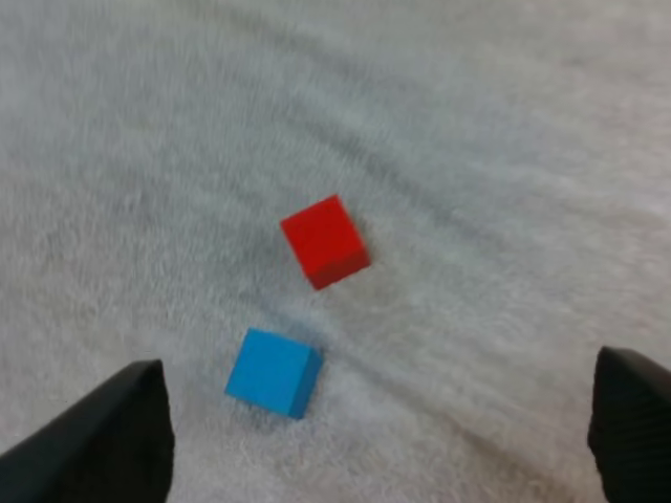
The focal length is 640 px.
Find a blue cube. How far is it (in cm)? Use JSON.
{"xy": [274, 376], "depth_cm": 34.6}
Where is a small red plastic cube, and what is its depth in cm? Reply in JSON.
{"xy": [325, 240], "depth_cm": 37.3}
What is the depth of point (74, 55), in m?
0.48
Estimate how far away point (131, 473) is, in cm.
8.9
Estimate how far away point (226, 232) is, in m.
0.42
